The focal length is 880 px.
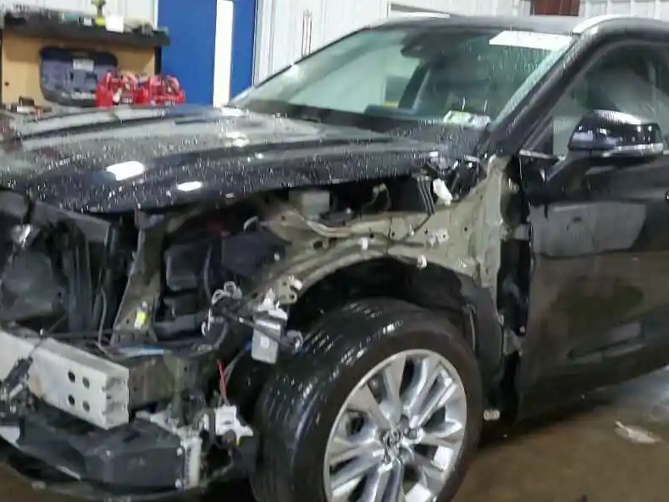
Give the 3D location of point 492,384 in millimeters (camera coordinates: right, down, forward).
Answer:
(520, 441, 2856)

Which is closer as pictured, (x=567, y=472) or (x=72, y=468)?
(x=72, y=468)

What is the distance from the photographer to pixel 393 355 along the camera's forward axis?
2388 millimetres

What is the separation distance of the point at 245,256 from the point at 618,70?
158cm

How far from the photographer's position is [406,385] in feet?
8.29

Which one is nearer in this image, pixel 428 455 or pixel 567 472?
pixel 428 455

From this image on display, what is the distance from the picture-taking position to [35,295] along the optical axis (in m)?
2.52

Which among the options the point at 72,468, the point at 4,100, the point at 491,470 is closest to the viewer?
the point at 72,468

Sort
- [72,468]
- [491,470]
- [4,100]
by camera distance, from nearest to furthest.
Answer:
1. [72,468]
2. [491,470]
3. [4,100]

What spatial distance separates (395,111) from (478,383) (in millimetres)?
976

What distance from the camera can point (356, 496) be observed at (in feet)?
8.16

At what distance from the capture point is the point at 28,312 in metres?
2.46

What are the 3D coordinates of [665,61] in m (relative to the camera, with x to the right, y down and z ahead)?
(1.23, -0.70, 3.20)

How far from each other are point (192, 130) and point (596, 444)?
80.4 inches

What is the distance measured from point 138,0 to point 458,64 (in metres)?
4.69

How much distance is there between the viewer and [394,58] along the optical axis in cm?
336

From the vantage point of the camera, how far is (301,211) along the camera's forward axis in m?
2.34

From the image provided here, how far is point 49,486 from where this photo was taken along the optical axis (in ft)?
7.04

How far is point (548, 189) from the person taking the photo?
8.87 feet

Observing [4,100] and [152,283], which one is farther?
[4,100]

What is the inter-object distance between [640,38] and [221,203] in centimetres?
174

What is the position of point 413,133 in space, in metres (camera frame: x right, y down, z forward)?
(0.25, -0.37, 2.79)

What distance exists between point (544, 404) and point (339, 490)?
36.6 inches
